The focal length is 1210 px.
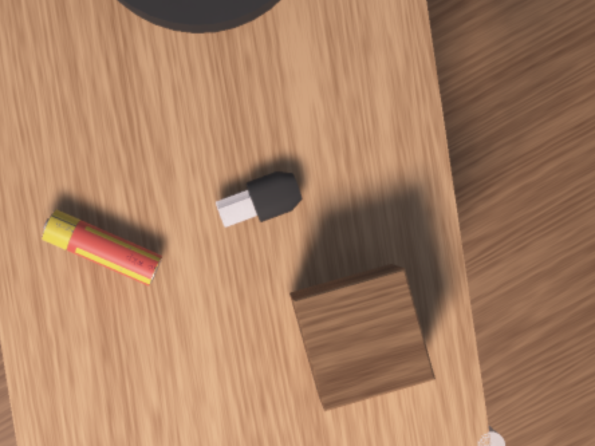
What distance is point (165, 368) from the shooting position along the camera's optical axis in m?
0.527

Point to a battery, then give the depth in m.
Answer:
[101,247], 0.511 m

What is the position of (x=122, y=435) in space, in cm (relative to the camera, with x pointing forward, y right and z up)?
(52.7, -7.7, -9.3)

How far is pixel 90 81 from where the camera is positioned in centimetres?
52.5

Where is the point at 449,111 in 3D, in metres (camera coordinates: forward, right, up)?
(0.957, 0.121, 0.088)

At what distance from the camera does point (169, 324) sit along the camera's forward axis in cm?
52.7

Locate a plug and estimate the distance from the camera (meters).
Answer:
(261,198), 0.516 meters

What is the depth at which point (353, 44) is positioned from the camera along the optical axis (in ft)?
1.737

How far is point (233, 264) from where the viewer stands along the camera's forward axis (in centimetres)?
52.8

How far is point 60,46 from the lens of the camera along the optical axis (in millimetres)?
524

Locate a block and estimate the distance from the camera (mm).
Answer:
[362,336], 484 mm

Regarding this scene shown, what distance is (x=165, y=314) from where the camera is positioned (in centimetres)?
52.7

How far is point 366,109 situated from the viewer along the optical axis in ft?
1.739
